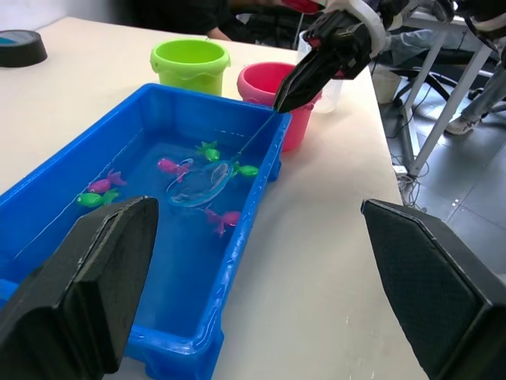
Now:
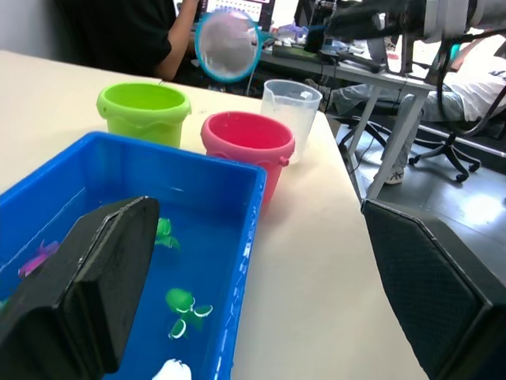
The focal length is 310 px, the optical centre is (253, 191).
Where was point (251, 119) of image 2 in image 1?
[284, 68]
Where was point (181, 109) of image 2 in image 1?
[221, 62]
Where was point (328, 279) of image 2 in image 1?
[343, 209]
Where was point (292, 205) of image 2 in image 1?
[320, 148]
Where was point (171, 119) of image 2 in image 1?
[212, 71]
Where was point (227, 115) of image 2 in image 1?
[260, 66]
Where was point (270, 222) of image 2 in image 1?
[298, 162]
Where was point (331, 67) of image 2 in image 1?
hidden
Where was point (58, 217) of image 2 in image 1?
[123, 152]
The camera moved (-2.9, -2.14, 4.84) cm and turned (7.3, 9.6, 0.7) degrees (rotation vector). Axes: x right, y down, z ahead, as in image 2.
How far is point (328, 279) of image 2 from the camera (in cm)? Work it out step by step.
Same point in image 1: (343, 209)
Lens distortion: small
Without the rotation = (343, 209) rotated by (-7.3, -9.6, -0.7) degrees = (290, 247)
Shift in x = 290 - 328 = -38 px
Pixels from centre = 290 - 253 = 37 px
Depth = (focal length × move right - pixels from centre × move ahead) / shift = (310 × (-2.9) - 37 × 4.84) / (-38) = (-899 - 179.08) / (-38) = -1078.08 / (-38) = 28.4 cm
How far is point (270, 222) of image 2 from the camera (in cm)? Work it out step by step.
Same point in image 1: (298, 162)
Lens distortion: small
Without the rotation = (298, 162) rotated by (-7.3, -9.6, -0.7) degrees = (245, 202)
Shift in x = 245 - 270 = -25 px
Pixels from centre = 245 - 253 = -8 px
Depth = (focal length × move right - pixels from centre × move ahead) / shift = (310 × (-2.9) - (-8) × 4.84) / (-25) = (-899 - (-38.72)) / (-25) = -860.28 / (-25) = 34.4 cm
